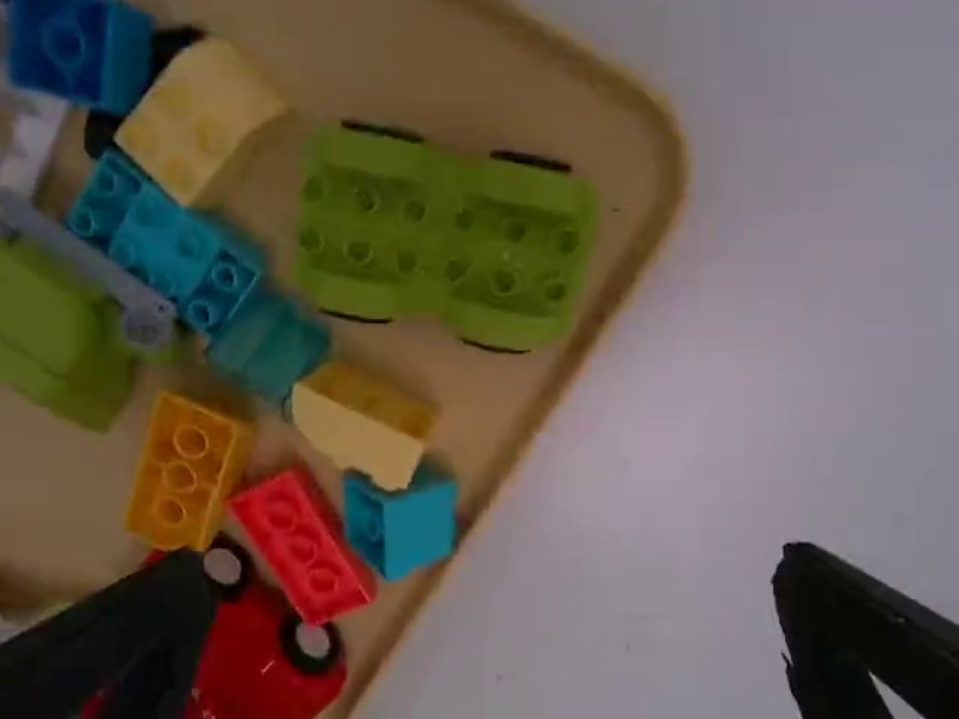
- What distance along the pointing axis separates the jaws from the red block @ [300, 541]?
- around 10.7 cm
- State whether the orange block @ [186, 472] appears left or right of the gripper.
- left
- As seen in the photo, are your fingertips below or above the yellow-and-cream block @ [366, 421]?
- below
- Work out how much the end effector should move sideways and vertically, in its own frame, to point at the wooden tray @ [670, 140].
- right 5.7 cm, up 5.5 cm
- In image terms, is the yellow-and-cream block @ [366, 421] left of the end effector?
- yes
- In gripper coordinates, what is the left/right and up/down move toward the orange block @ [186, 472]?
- left 11.5 cm, down 5.9 cm
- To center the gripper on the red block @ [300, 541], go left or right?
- left
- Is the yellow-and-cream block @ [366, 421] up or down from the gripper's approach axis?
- down
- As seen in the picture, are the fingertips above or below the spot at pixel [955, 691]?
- above
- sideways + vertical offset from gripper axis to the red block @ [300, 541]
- left 7.7 cm, down 9.2 cm
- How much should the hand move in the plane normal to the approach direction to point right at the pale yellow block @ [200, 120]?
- left 9.3 cm, up 6.1 cm
